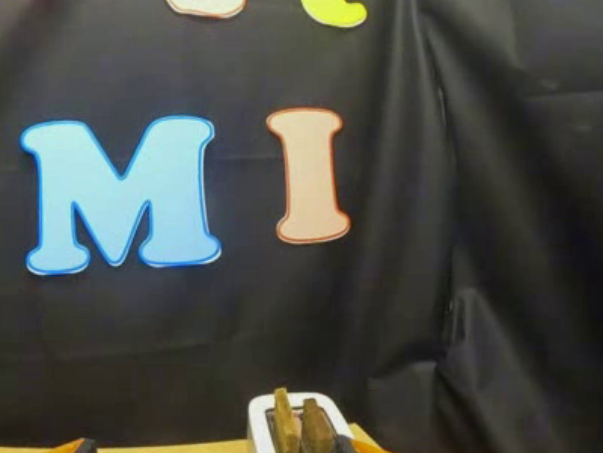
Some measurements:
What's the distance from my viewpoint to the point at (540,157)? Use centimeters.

It's roughly 92.2 cm from the lens.

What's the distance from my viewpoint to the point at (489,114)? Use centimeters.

It's roughly 104.7 cm from the lens.

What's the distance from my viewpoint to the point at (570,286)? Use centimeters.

It's roughly 85.0 cm from the lens.

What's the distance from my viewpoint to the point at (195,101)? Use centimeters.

It's roughly 93.7 cm from the lens.

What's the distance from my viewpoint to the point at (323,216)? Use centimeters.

It's roughly 105.1 cm from the lens.

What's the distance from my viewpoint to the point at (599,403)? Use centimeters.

It's roughly 74.2 cm from the lens.

